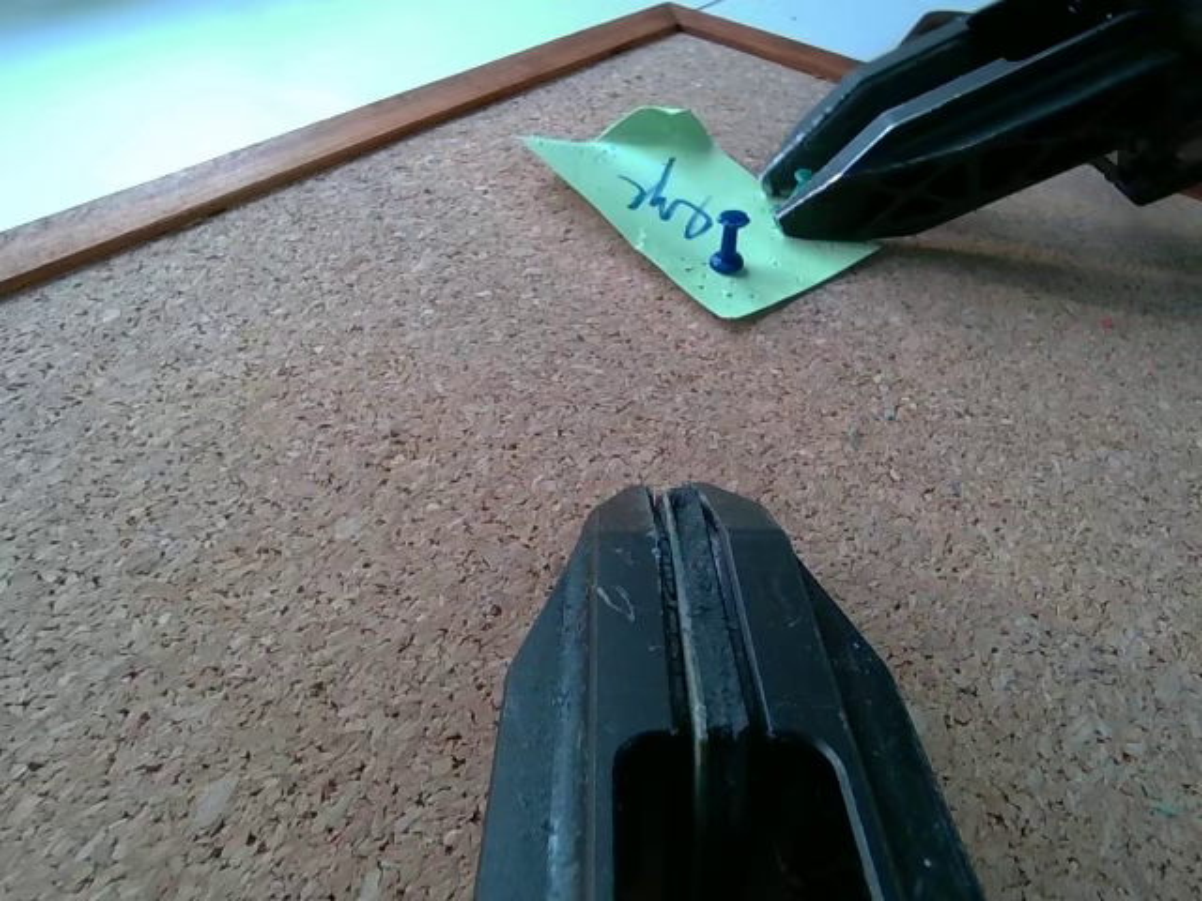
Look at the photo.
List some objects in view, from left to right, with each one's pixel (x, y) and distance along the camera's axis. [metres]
1. green sticky note: [656, 173], 0.188 m
2. blue push pin: [727, 261], 0.159 m

